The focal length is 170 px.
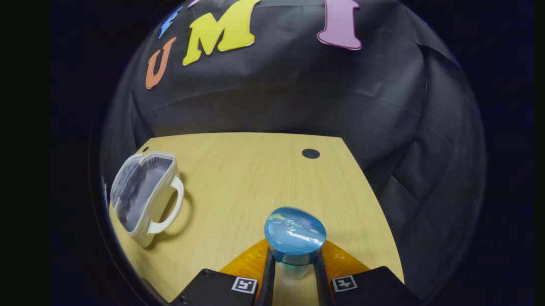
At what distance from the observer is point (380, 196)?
31.64 inches

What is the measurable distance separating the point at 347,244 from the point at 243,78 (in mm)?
592

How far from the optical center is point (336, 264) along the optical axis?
7.4 centimetres

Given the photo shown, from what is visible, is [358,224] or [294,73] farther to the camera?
[294,73]

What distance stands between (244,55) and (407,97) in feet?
2.13

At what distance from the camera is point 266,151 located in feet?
1.60

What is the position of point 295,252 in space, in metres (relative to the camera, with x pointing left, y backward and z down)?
(-0.010, -0.070, 0.061)

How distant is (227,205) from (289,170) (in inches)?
7.18

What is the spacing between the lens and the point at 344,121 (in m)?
0.55

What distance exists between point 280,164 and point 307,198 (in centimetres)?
14.4

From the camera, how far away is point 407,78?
398 millimetres

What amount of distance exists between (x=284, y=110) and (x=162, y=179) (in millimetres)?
452

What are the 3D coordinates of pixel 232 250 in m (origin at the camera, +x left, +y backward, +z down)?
(0.073, -0.214, 0.180)

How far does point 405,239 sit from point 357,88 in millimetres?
933

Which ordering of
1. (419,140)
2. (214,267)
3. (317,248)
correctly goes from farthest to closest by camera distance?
(419,140) → (214,267) → (317,248)

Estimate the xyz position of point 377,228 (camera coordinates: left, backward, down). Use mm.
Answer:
(-199, -226, 165)

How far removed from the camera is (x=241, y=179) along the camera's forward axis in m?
0.38

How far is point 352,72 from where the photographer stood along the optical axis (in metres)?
0.44

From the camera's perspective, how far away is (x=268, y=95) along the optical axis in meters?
0.52

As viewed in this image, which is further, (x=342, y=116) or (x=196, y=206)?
(x=342, y=116)

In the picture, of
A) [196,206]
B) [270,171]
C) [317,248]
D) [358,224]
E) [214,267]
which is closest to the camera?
[317,248]

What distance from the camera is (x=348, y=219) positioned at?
0.26m
